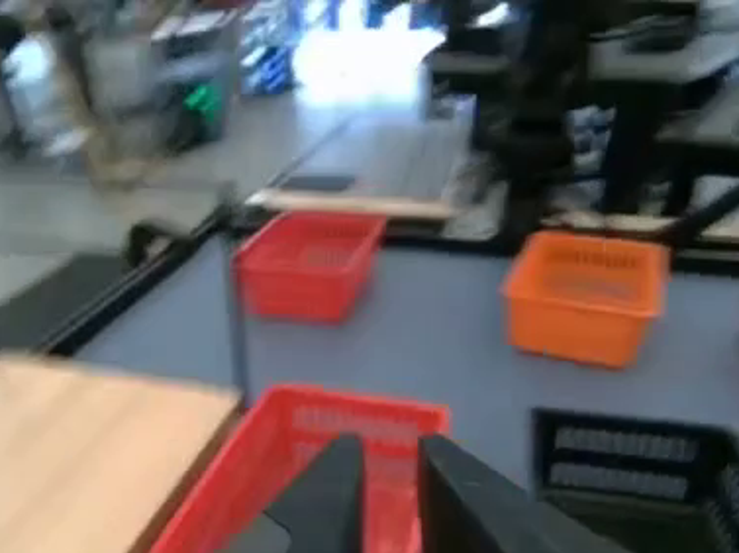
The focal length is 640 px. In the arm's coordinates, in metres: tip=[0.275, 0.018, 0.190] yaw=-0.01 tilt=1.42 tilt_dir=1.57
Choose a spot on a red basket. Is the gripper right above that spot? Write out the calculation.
Red basket: at (298, 414)
Where the gripper would land: below the image
Offset right in the image ≈ -0.032 m
Offset up in the image ≈ 0.236 m
Image right, in the arm's axes = (cos(yaw), sin(yaw)) = (cos(-0.01), sin(-0.01)) = (1.000, -0.010)
Image up, in the arm's axes = (-sin(yaw), cos(yaw)) = (0.010, 1.000)
Move = offset right × image right + offset up × image up = -0.032 × (1.000, -0.010) + 0.236 × (0.010, 1.000) = (-0.030, 0.236) m
Goal = tip + move = (0.275, 0.018) + (-0.030, 0.236) = (0.245, 0.254) m
Length of the move = √((-0.030)² + 0.236²) = 0.238 m
Lined up (within 0.02 m)? 0.238 ≥ 0.02, so no
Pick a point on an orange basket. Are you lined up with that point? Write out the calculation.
Orange basket: at (594, 326)
Where the gripper would land: below the image
Offset right in the image ≈ 0.188 m
Offset up in the image ≈ 0.347 m
Image right, in the arm's axes = (cos(yaw), sin(yaw)) = (cos(-0.01), sin(-0.01)) = (1.000, -0.010)
Image up, in the arm's axes = (-sin(yaw), cos(yaw)) = (0.010, 1.000)
Move = offset right × image right + offset up × image up = 0.188 × (1.000, -0.010) + 0.347 × (0.010, 1.000) = (0.191, 0.345) m
Goal = tip + move = (0.275, 0.018) + (0.191, 0.345) = (0.466, 0.363) m
Length of the move = √(0.191² + 0.345²) = 0.394 m
Lined up (within 0.02 m)? 0.394 ≥ 0.02, so no
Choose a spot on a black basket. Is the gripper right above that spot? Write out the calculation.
Black basket: at (651, 479)
Where the gripper would land: below the image
Offset right in the image ≈ 0.174 m
Offset up in the image ≈ 0.204 m
Image right, in the arm's axes = (cos(yaw), sin(yaw)) = (cos(-0.01), sin(-0.01)) = (1.000, -0.010)
Image up, in the arm's axes = (-sin(yaw), cos(yaw)) = (0.010, 1.000)
Move = offset right × image right + offset up × image up = 0.174 × (1.000, -0.010) + 0.204 × (0.010, 1.000) = (0.176, 0.202) m
Goal = tip + move = (0.275, 0.018) + (0.176, 0.202) = (0.451, 0.220) m
Length of the move = √(0.176² + 0.202²) = 0.268 m
Lined up (within 0.02 m)? 0.268 ≥ 0.02, so no
